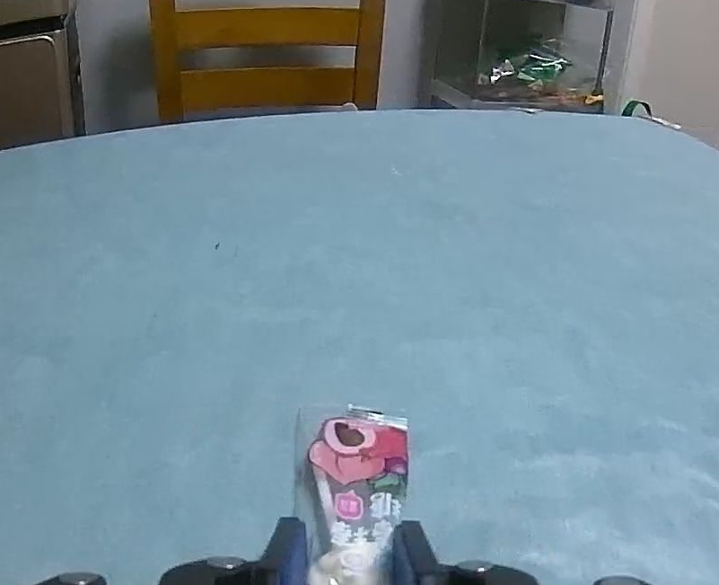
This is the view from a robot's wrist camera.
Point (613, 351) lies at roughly ten inches from the camera.
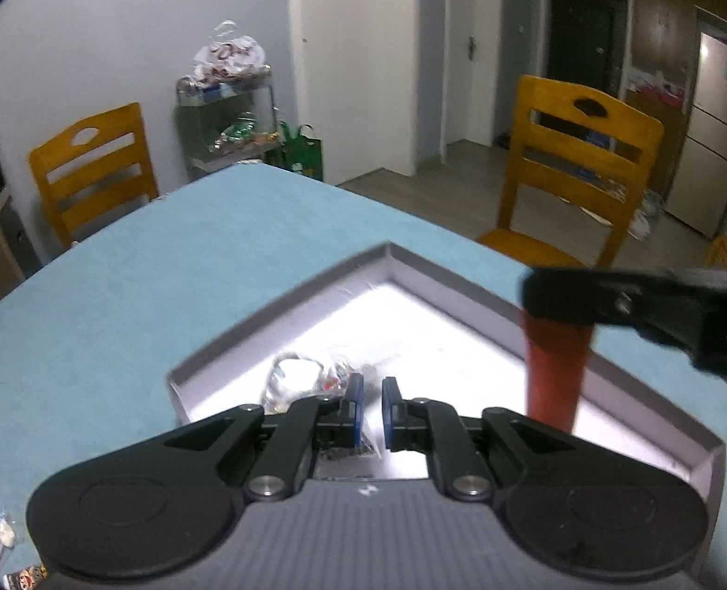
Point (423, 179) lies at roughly ninety-one inches from the camera.
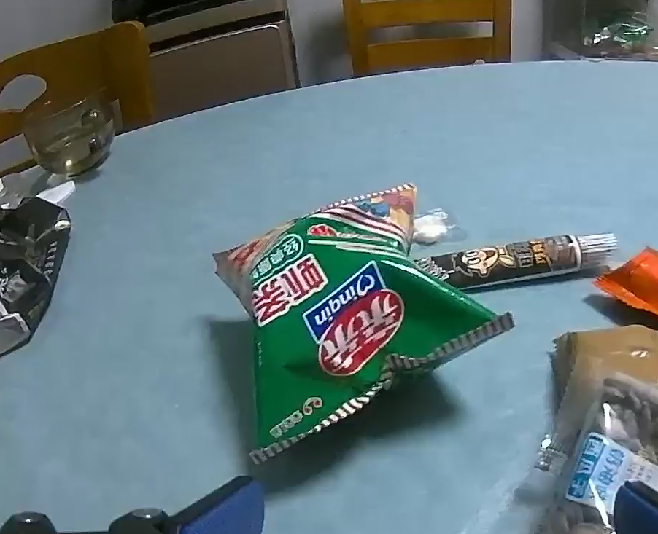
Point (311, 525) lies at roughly eight inches from the camera.
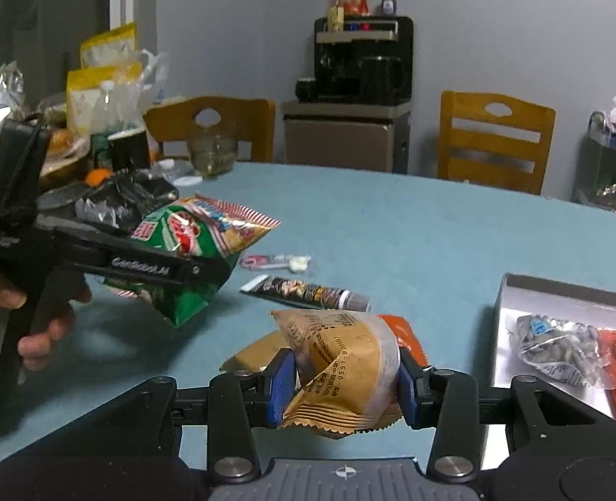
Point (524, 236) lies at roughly eighteen inches from the camera.
